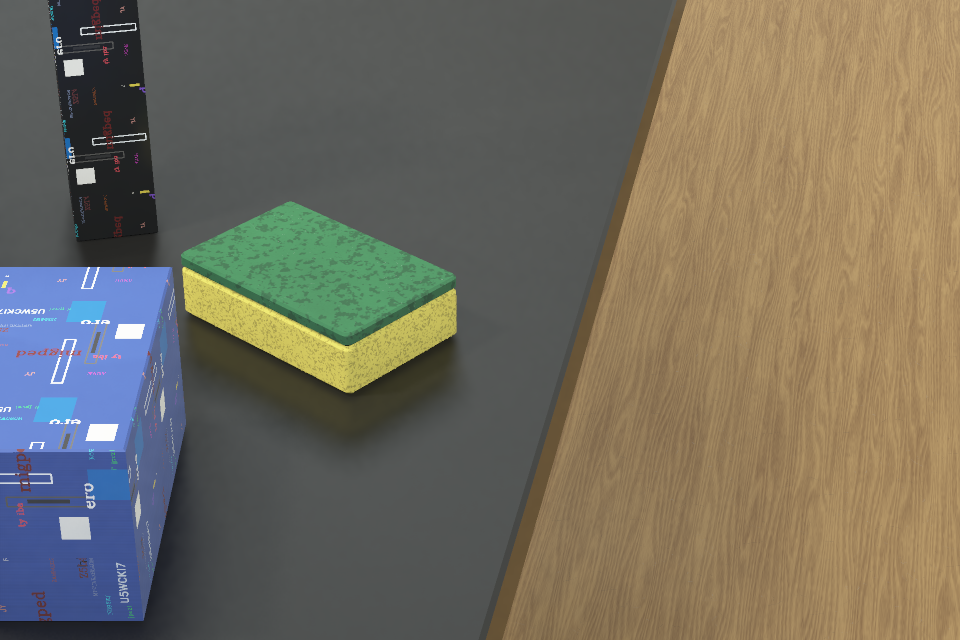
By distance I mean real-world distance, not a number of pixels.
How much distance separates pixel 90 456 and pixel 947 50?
86.79 inches

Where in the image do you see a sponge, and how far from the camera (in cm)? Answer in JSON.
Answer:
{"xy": [320, 295], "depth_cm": 87.0}

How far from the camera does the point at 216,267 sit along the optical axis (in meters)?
0.89

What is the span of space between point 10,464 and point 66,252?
0.28m

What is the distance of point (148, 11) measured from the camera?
120.6 cm

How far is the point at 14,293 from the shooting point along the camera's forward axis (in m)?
0.79

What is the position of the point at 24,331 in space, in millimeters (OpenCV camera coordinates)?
(-165, 4, 763)

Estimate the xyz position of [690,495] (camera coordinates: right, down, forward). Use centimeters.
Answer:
(18.9, 15.8, 189.3)

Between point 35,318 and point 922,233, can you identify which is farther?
point 922,233

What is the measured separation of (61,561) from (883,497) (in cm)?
127.6

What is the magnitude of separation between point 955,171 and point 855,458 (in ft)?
2.02

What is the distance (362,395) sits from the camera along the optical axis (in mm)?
860

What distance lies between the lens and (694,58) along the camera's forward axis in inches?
107.00

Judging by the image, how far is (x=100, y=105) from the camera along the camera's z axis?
3.082ft

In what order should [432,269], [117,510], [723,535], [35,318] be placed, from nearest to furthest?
[117,510] < [35,318] < [432,269] < [723,535]

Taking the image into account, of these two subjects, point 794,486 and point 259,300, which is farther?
point 794,486

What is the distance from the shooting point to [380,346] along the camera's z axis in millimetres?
861

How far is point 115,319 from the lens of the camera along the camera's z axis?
770 mm
